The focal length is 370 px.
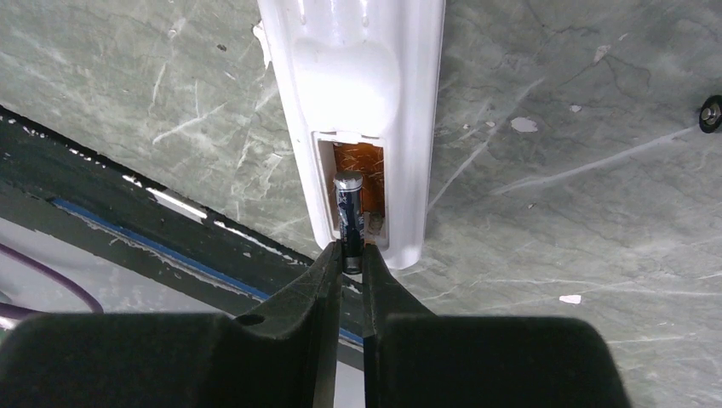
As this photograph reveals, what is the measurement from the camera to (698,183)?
0.120 meters

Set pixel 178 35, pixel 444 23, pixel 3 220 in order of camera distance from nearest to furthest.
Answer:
pixel 444 23
pixel 178 35
pixel 3 220

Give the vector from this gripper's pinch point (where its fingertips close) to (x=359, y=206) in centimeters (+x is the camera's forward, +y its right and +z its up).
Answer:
(-1.5, 0.3, 1.7)

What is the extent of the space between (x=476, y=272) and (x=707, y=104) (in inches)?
4.36

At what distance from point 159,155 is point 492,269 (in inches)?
6.74

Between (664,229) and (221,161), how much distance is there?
183 millimetres

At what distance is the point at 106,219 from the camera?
0.236 meters

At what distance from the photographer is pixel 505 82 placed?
111 mm

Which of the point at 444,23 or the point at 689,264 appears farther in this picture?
the point at 689,264

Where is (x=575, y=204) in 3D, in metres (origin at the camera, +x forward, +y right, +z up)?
(0.138, 0.078, -0.001)

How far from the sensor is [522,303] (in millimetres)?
193

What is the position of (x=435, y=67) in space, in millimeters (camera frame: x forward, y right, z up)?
(101, 19, 37)

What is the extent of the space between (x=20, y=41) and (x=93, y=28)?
0.134 feet

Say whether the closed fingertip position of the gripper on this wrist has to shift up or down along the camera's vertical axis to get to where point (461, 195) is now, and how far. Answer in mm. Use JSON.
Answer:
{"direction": "up", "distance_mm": 22}

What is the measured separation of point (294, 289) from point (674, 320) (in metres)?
0.185

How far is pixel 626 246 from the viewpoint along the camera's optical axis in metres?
0.147

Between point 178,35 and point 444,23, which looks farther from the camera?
point 178,35

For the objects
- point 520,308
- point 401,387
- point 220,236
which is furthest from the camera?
point 220,236

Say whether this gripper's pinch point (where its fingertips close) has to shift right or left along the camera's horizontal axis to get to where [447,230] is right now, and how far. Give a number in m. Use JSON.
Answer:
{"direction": "right", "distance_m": 0.042}

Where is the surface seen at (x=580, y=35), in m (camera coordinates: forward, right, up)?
(0.097, 0.057, 0.044)

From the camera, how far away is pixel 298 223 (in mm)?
191

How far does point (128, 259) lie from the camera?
26.4 cm

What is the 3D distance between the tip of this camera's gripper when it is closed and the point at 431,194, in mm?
39

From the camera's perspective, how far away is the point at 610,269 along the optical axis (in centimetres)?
15.9

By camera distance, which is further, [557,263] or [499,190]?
[557,263]

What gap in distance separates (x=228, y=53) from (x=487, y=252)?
135mm

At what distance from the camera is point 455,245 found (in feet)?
0.566
